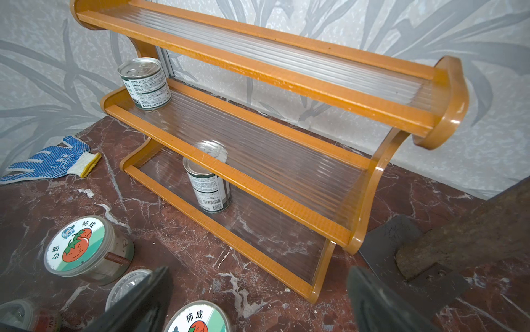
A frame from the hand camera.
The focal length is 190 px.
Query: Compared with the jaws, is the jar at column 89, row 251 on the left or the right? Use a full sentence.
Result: Measured against the claw, the jar at column 89, row 251 lies left.
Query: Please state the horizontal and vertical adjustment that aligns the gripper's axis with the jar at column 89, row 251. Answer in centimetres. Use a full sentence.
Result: The alignment correction needed for the jar at column 89, row 251 in the gripper's own frame is 25.5 centimetres to the left and 14.1 centimetres down.
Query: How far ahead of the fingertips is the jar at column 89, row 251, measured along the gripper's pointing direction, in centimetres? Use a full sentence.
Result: Ignoring sideways offset, the jar at column 89, row 251 is ahead of the fingertips along the gripper's pointing direction by 13.1 centimetres.
